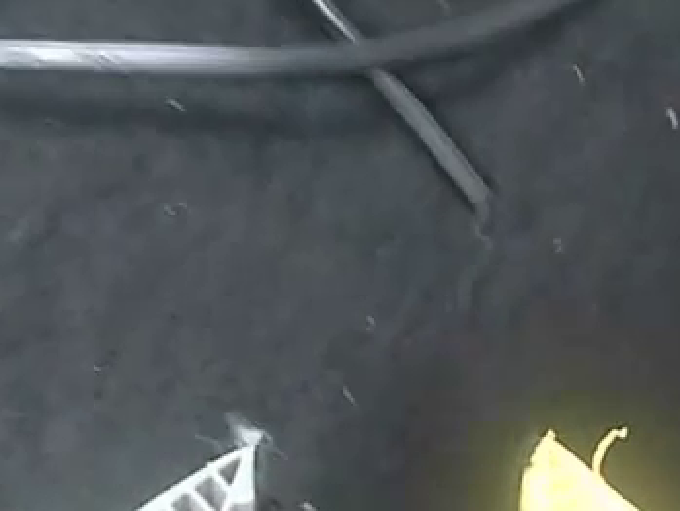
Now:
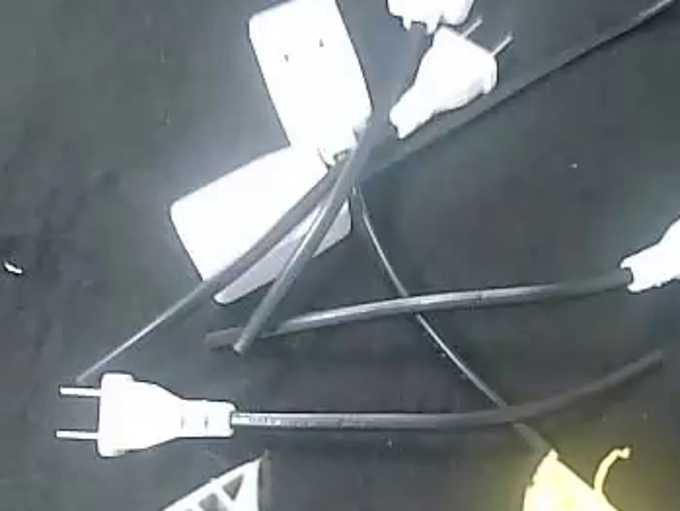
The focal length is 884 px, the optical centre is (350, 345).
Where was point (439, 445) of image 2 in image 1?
[255, 103]
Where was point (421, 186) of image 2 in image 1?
out of view
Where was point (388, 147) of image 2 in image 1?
out of view
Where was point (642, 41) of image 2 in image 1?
out of view
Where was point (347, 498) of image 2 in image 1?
[106, 183]
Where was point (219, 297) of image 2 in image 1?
out of view
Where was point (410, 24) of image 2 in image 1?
out of view
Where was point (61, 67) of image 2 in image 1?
out of view
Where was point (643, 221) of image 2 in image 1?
out of view
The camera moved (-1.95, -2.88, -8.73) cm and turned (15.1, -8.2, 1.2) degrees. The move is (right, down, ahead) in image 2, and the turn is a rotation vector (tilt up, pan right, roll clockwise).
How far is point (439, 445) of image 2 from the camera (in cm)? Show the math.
Match in image 1: (255, 103)
Lens distortion: small
With the camera's turn undone = (255, 103) rotated by (-15.1, 8.2, -1.2) degrees = (381, 343)
Shift in y = 343 − 445 = -102 px
Pixels from centre = 343 − 345 = -2 px
Depth = (focal length × move down − pixels from centre × move ahead) ÷ shift = (884 × (-2.88) − (-2) × (-8.73)) ÷ (-102) = (-2545.92 − 17.46) ÷ (-102) = -2563.38 ÷ (-102) = 25.1 cm
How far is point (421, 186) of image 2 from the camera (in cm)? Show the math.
Match in image 1: out of view, so can't triangulate
Estimated depth ≈ 28.2 cm
